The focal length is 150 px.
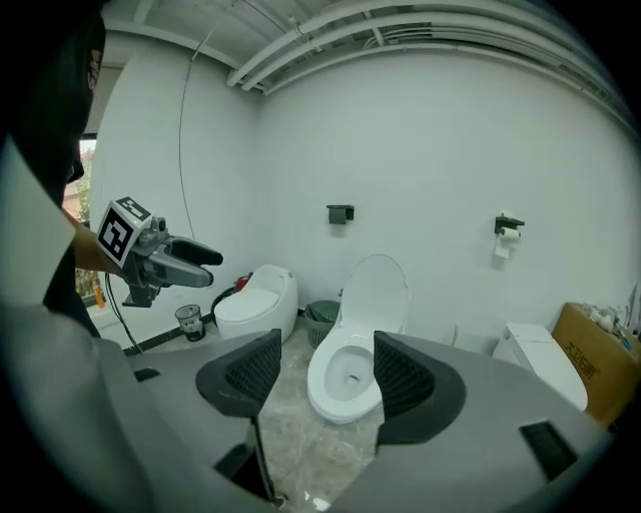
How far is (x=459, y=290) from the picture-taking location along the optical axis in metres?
0.797

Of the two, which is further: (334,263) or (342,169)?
(334,263)

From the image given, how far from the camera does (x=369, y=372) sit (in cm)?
68.7

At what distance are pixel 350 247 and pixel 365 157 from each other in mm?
667

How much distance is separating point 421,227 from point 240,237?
166.2 centimetres

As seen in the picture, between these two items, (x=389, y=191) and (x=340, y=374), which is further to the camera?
(x=389, y=191)

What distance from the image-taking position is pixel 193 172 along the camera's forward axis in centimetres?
101.5

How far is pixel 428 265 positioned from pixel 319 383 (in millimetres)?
924

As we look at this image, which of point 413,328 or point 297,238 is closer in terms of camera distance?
point 413,328

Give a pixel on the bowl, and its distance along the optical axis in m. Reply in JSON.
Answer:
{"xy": [342, 385], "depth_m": 0.688}

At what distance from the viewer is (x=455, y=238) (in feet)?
2.510

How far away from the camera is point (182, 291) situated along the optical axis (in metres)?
1.116

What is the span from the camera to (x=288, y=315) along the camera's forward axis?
1.110m

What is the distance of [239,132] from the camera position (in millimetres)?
1222

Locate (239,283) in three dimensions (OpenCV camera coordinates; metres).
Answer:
(-0.797, 0.255, 1.358)

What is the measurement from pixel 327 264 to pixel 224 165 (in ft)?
4.588

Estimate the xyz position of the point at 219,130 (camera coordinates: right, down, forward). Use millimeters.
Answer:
(-1008, -1250, 1064)

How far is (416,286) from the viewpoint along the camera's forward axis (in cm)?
94.7
